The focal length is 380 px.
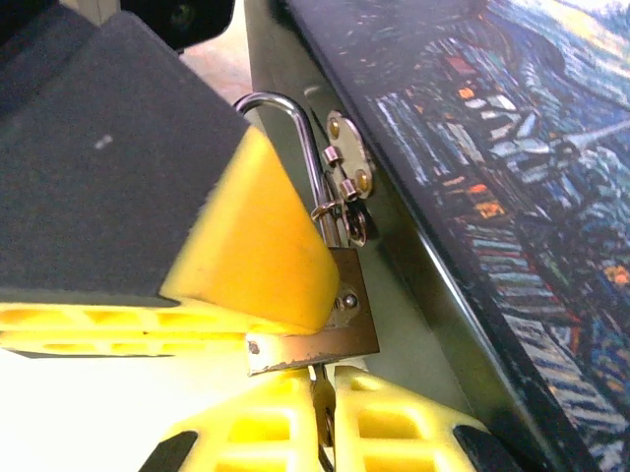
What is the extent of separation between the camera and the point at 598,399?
0.061 meters

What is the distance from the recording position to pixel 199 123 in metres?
0.066

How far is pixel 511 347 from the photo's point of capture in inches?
2.54

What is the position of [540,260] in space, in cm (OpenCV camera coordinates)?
(4.2, 0.4, 7.2)

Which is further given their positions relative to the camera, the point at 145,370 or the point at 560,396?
the point at 145,370

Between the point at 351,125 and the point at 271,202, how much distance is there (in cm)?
3.1

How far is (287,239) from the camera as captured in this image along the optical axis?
73 mm

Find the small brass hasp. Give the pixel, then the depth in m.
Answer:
(350, 166), 0.092 m

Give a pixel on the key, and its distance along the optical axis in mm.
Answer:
(319, 377), 86 mm

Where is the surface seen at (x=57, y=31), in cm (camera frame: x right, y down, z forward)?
(-4.5, -3.5, 6.6)

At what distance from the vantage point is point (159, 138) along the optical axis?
0.205 feet

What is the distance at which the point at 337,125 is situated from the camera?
0.092 metres

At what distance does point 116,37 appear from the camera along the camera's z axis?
0.219 ft

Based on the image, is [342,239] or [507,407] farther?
[342,239]

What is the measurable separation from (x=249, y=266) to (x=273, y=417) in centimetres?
3.0

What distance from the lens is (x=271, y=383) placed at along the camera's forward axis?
0.081m

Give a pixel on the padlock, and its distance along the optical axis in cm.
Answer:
[360, 328], 8.7 cm

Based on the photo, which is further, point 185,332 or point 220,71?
point 220,71

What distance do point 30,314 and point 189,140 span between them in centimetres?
3.8
